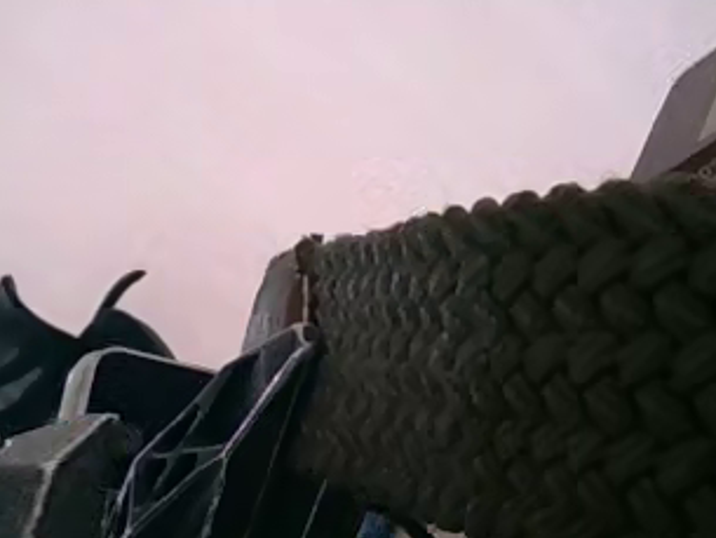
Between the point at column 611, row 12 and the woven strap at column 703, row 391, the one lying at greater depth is the point at column 611, row 12.
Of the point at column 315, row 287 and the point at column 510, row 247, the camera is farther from the point at column 315, row 287.
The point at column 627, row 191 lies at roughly 66 mm from the camera.
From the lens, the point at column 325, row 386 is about 95 mm away.
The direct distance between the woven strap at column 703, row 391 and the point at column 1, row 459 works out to 56 mm.
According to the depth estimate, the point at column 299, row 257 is 106 mm from the camera.
